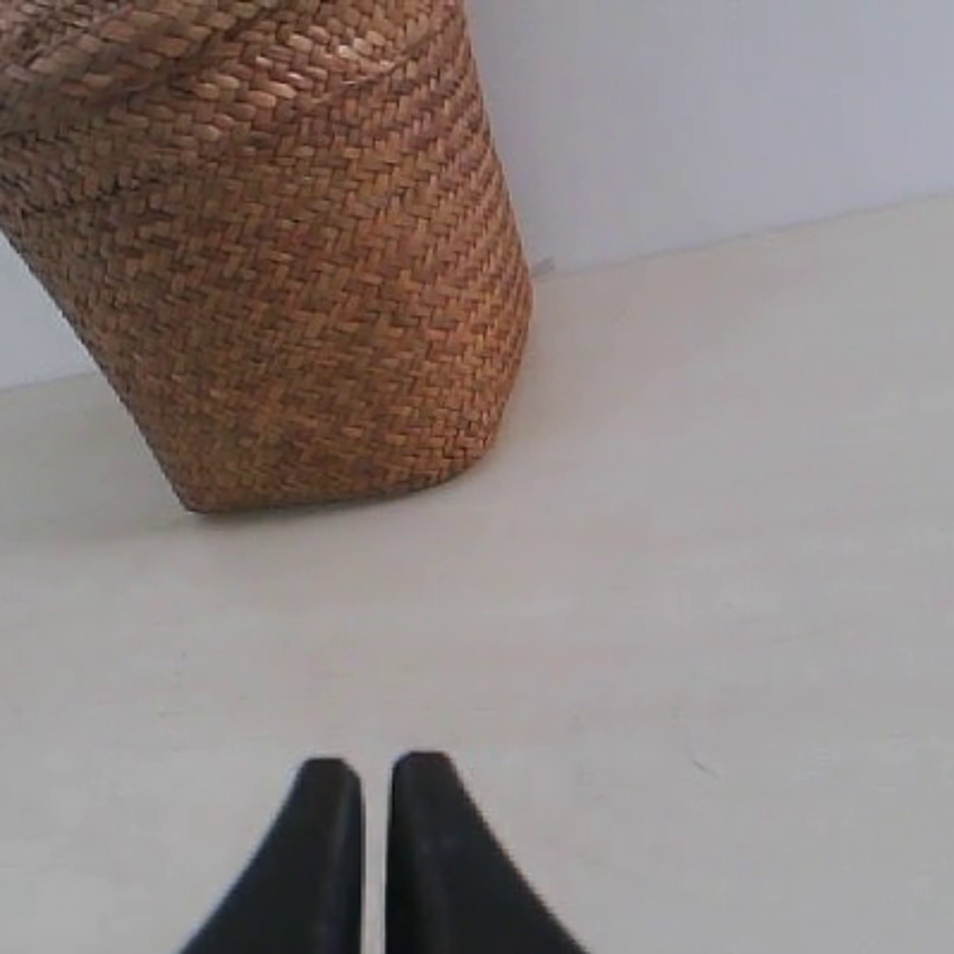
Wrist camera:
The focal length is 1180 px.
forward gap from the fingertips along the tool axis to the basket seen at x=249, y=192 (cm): 34.8
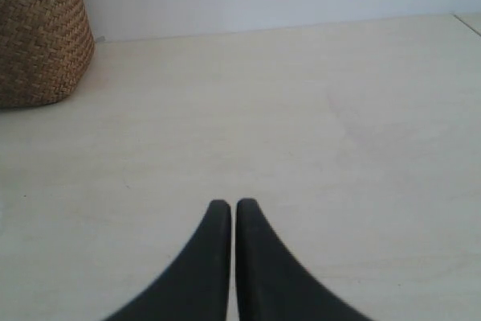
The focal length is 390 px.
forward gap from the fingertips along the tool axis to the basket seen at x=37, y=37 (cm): 37.5
